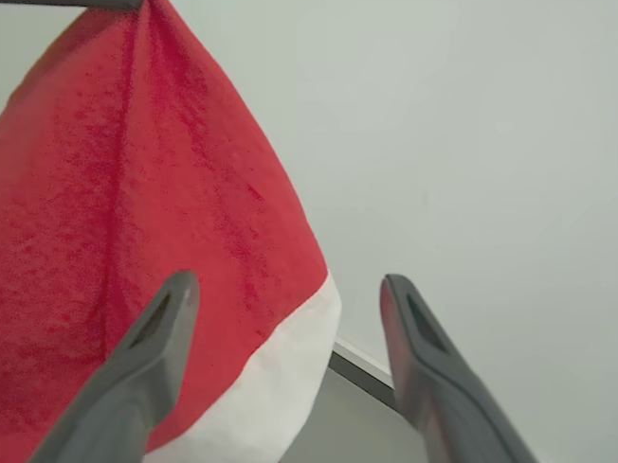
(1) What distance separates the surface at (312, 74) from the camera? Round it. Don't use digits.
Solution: Seventy-four centimetres.
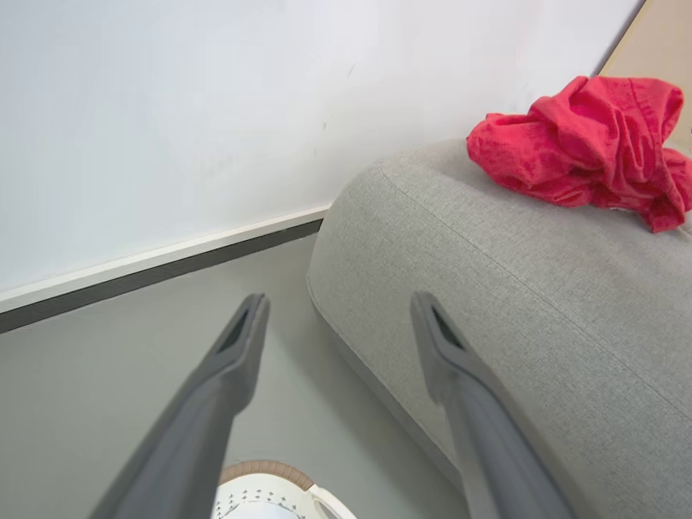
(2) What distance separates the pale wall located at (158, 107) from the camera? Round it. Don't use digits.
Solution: Forty-four centimetres.
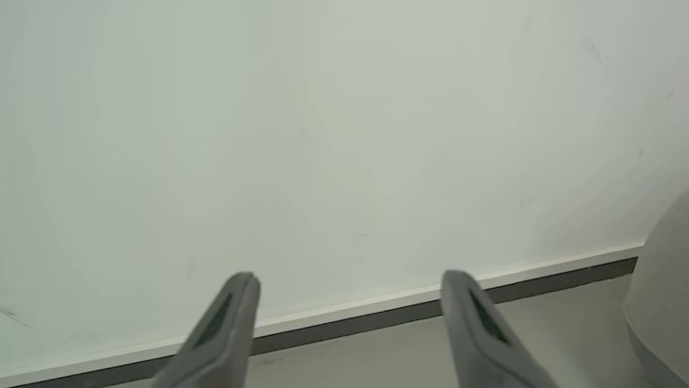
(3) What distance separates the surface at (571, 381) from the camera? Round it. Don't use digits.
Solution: Sixty-six centimetres.
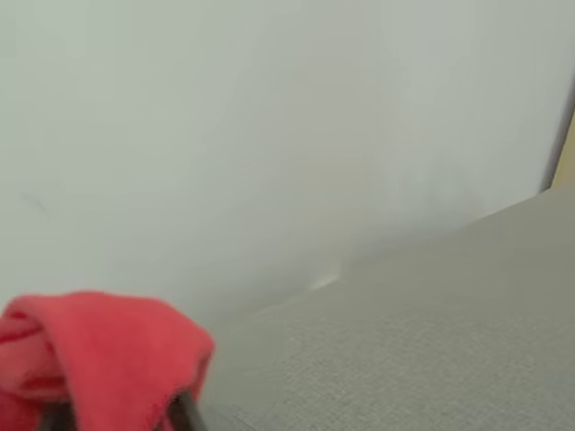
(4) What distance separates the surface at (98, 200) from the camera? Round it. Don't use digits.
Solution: Seventy-nine centimetres.
